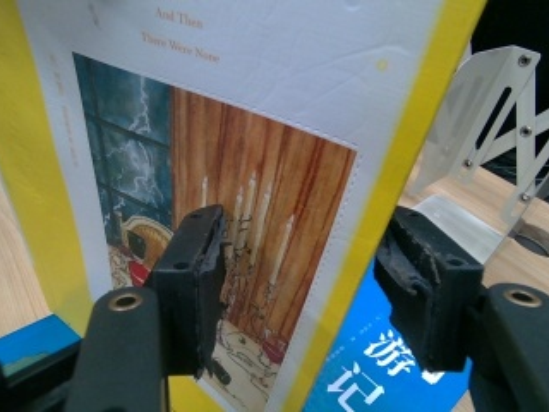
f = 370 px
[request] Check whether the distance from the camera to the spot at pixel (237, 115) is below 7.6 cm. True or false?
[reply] False.
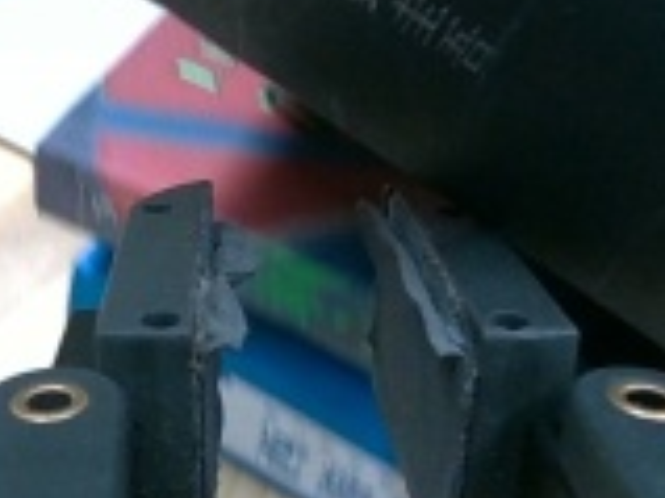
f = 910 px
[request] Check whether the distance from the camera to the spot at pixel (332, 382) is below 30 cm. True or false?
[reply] True.
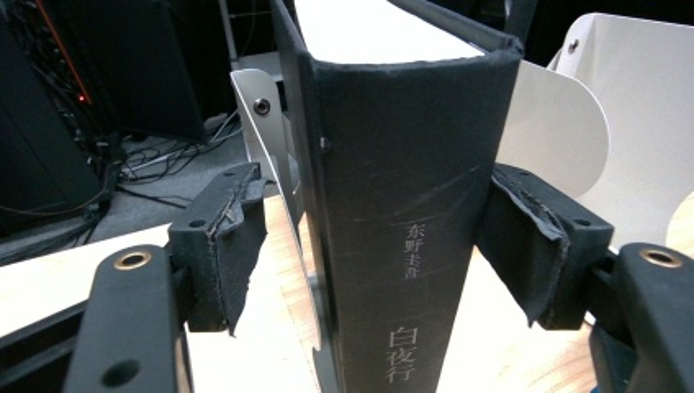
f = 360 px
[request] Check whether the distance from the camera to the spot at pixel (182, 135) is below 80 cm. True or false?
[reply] False.
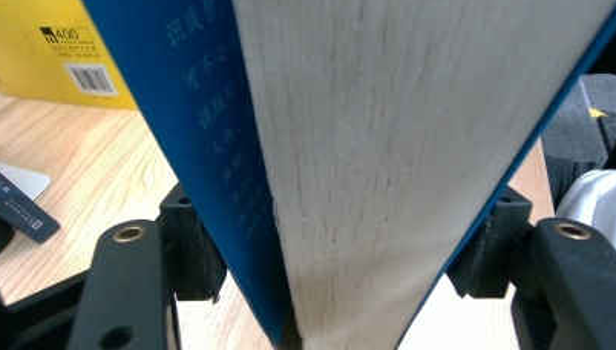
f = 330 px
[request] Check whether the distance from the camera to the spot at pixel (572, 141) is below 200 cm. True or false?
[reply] True.
